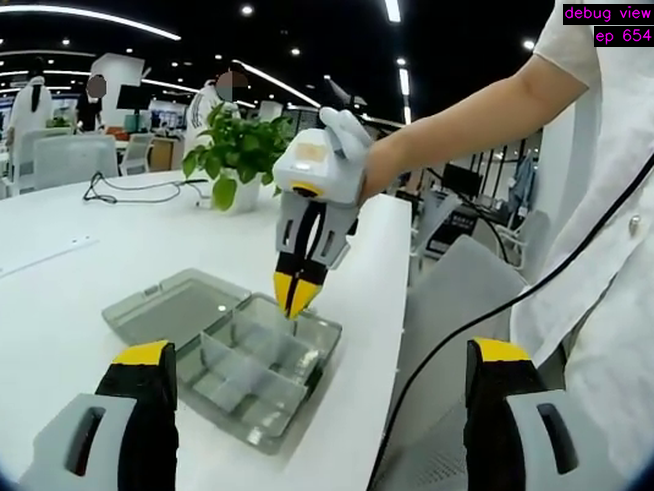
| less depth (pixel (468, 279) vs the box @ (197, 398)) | box @ (197, 398) |
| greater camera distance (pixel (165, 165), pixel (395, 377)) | pixel (165, 165) |
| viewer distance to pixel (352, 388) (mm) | 250 |
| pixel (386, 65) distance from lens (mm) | 3538 |
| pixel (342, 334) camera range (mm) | 337 |
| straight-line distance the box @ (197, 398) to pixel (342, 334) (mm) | 218 |
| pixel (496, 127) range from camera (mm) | 227 |
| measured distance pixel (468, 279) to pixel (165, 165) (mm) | 4914 |
